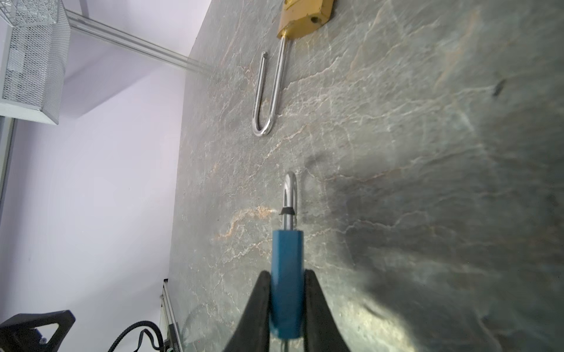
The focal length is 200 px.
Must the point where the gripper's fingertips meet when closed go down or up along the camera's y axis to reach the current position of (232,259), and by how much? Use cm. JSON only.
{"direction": "down", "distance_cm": 5.0}

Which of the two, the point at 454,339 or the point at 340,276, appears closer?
the point at 454,339

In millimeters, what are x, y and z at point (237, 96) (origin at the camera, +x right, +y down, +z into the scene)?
(-65, -92, 269)

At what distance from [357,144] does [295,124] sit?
0.060 meters

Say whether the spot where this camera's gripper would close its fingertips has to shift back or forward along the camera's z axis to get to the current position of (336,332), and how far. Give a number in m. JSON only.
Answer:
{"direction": "back", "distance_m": 0.037}

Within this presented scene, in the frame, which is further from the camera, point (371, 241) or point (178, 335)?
point (178, 335)

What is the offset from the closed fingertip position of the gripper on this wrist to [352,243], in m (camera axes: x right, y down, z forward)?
(0.038, -0.013, 0.014)

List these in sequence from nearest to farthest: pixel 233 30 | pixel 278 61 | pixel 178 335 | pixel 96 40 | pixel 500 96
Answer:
pixel 500 96, pixel 278 61, pixel 233 30, pixel 178 335, pixel 96 40

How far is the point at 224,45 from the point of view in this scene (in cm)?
33.9

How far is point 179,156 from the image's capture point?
24.97 inches

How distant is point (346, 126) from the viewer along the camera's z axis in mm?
118

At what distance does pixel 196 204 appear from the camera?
40.1cm

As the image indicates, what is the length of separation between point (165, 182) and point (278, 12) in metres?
0.645

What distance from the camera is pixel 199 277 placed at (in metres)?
0.342

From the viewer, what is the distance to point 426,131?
0.277ft

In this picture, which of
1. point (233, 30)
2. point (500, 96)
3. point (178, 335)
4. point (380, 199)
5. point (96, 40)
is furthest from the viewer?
point (96, 40)

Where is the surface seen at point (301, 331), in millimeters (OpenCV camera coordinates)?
(5, 46, 60)

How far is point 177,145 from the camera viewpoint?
69.5cm

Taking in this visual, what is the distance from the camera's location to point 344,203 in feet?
0.376

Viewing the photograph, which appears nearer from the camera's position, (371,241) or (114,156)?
(371,241)

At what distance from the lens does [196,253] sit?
369 mm

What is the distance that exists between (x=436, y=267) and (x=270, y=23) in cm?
23.4

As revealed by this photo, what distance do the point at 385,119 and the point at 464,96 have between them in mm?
30

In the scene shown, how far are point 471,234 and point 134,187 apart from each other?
0.775 metres

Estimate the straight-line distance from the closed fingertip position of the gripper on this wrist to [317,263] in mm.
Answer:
40

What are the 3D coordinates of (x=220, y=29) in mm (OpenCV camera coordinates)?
(-121, -245, 369)
